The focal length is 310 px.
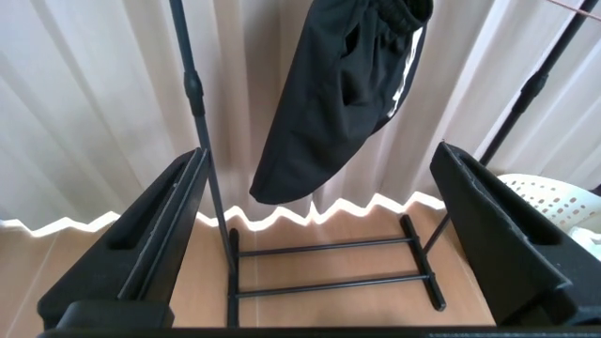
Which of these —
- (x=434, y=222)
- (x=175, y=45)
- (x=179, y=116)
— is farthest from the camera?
(x=434, y=222)

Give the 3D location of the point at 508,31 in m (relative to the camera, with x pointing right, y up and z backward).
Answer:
(0.615, 0.405, -0.887)

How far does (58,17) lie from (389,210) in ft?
4.454

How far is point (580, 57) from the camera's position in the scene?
0.933 meters

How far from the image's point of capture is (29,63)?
2.564ft

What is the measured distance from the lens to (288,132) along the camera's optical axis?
527 millimetres

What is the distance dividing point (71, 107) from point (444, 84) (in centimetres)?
113.8

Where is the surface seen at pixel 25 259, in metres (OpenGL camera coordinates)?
(-1.125, -0.374, -1.235)

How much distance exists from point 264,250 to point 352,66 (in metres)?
0.966

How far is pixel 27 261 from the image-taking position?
1.232 meters

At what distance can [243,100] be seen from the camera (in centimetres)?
90.7

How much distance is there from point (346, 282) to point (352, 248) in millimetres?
155

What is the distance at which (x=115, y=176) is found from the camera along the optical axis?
1.127m

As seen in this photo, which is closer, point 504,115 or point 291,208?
point 504,115

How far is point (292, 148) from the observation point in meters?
0.564

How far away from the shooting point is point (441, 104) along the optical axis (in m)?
1.006

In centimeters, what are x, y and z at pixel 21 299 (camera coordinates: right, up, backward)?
(-103.9, -49.1, -112.4)

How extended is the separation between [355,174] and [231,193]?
52.9 cm

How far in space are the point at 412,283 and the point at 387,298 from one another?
0.127 metres

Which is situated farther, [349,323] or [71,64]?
[349,323]

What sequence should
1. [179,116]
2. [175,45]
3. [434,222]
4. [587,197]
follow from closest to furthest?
[175,45] < [179,116] < [587,197] < [434,222]

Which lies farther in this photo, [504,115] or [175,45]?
[504,115]

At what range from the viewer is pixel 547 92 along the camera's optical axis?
102.8 cm
